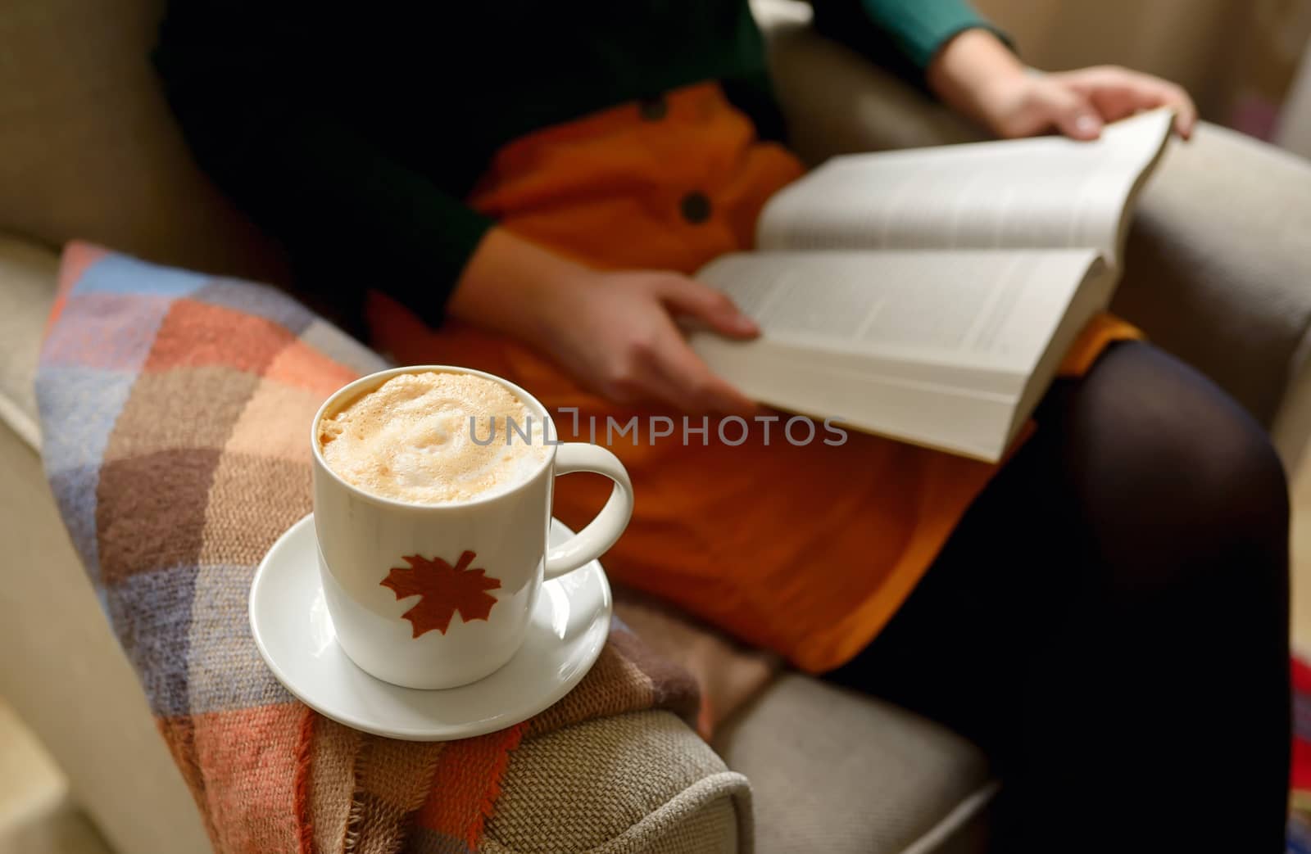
What's farther from the viewpoint: the spot at pixel (1047, 698) or the milk foam swirl?
the spot at pixel (1047, 698)
between the white coffee cup and the orange skirt which is further from camera
the orange skirt
i need the depth for the spot at pixel (1045, 590)
In centimeters, please.
72 cm
i need the depth for the open book
In centimeters, please.
75 cm
